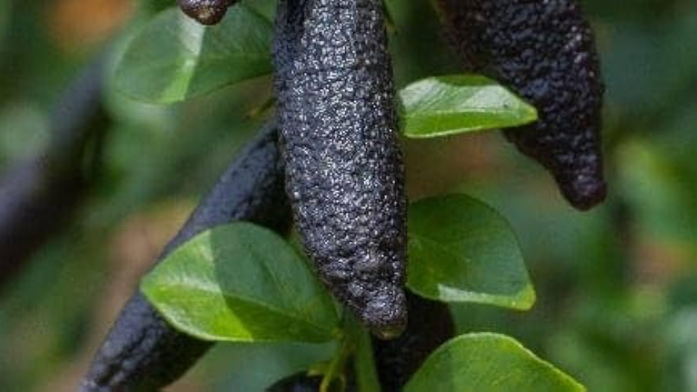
Could you estimate how far the green leaf at (242, 288) is from the camera? Answer in cm. A rough figure will do. Answer: 40
Looking at this photo, what's the depth of the surface at (355, 120)? Answer in cm. A rough figure will do. Answer: 37
For this image, is the surface at (252, 161) less than 80 cm away from the camera? Answer: Yes
The surface at (265, 225) — depth? Answer in cm. A rough figure will do. Answer: 40
